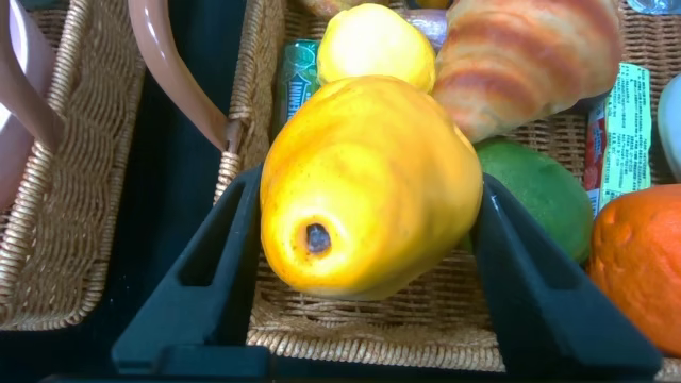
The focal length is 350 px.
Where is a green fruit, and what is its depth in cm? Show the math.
Position in the image: (537, 197)
Edges: (494, 138), (590, 235)
Apparent size = √((590 - 494)² + (235 - 138)²) = 136 px
Actual size ≈ 6.3 cm
Depth = focal length × actual size / apparent size = 350 × 6.3 / 136 = 16.2 cm
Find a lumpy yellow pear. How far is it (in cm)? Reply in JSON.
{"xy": [366, 186], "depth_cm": 8.1}
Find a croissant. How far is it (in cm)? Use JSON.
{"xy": [528, 53], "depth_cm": 14.9}
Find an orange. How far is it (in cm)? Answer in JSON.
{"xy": [638, 265], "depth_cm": 14.5}
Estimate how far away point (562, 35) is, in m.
0.146
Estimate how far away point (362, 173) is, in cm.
8.2
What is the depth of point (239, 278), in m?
0.092
